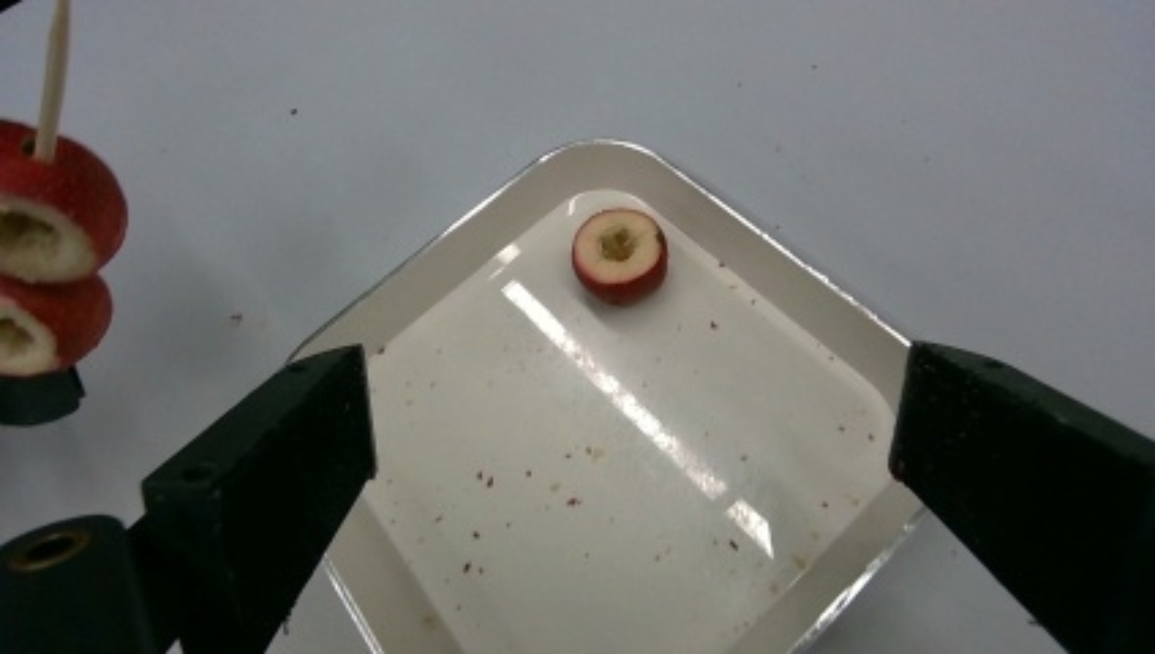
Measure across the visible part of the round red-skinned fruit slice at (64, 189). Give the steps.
True size ≈ 2.9 cm
Opposite edges: (64, 140), (64, 282)
Size in pixels = 282 − 140 = 142 px
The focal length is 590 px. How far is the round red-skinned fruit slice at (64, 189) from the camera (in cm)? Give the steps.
Distance = focal length × true size / size in pixels = 590 × 2.9 / 142 = 12.0 cm
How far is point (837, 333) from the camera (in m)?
0.17
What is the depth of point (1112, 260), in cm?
17.2
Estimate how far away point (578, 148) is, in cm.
19.9
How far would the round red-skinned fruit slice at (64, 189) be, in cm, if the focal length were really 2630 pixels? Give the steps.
Distance = focal length × true size / size in pixels = 2630 × 2.9 / 142 = 53.7 cm
